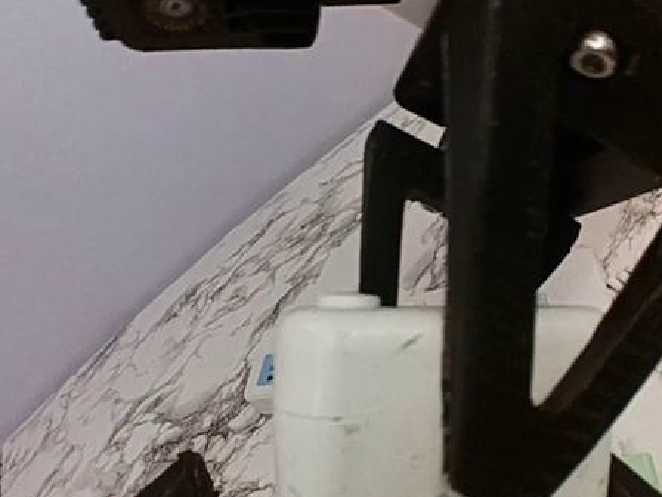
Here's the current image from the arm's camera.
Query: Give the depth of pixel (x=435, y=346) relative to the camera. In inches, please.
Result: 2.6 inches.
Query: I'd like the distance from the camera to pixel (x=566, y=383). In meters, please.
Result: Pixel (x=566, y=383) sits about 0.064 meters away.
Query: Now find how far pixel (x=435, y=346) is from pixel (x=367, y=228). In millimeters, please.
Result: Just about 70 millimeters.
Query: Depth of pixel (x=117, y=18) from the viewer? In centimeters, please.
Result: It's 10.0 centimeters away.
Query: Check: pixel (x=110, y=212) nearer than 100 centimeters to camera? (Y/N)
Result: Y
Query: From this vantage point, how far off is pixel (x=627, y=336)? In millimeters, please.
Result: The depth is 61 millimeters.
